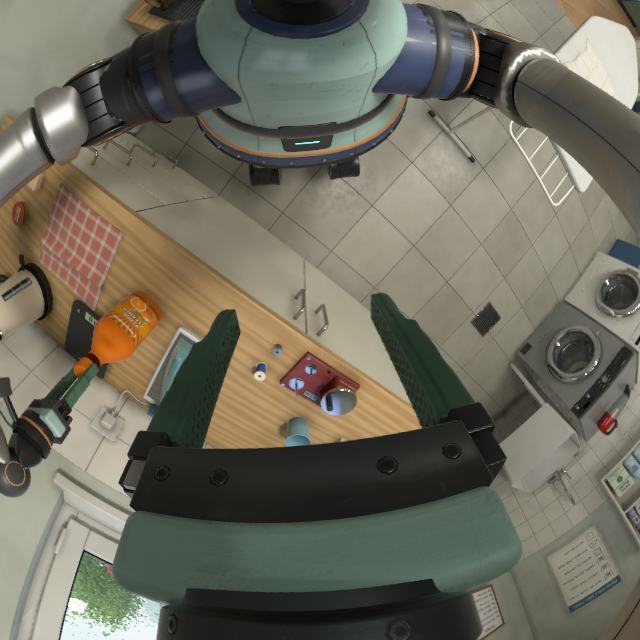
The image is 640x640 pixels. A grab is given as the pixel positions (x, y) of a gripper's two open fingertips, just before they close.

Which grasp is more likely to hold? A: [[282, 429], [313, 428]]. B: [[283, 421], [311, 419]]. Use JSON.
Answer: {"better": "A", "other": "misses"}

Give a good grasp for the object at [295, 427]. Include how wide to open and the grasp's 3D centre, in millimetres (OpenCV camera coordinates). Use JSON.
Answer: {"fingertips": [[284, 428], [311, 427]], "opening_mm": 75, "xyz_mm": [-62, 300, 737]}

